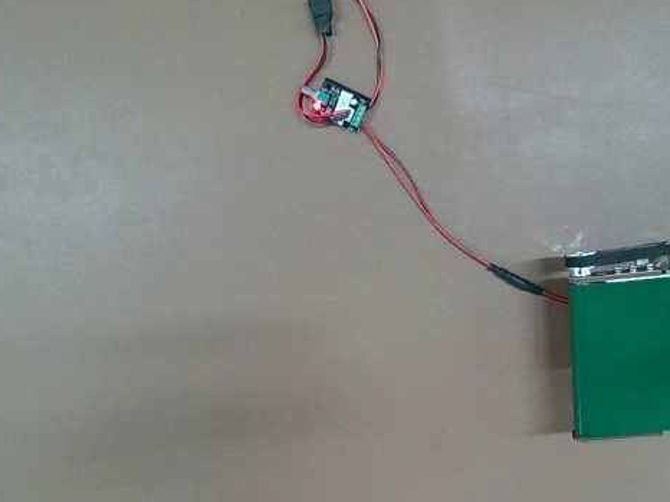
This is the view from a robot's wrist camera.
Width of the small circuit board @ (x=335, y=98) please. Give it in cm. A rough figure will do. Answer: ~3 centimeters.
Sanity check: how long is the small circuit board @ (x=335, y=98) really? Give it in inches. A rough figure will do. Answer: ~2 inches.
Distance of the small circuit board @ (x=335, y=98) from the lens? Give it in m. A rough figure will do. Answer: ~0.53 meters.
